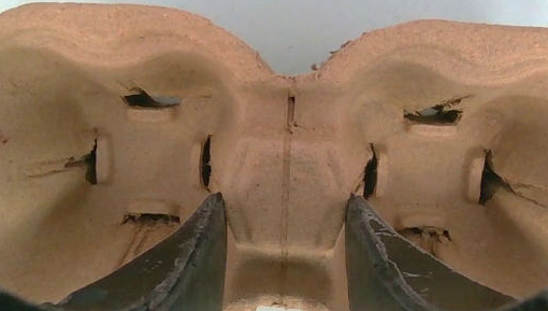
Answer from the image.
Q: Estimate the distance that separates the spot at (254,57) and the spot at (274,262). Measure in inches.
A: 2.5 in
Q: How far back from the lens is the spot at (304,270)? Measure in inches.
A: 5.6 in
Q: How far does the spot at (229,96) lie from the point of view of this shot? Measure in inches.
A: 5.8 in
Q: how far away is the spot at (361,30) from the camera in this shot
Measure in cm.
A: 20.0 cm
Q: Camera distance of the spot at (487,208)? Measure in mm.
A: 174 mm
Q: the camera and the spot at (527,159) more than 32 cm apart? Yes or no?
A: no
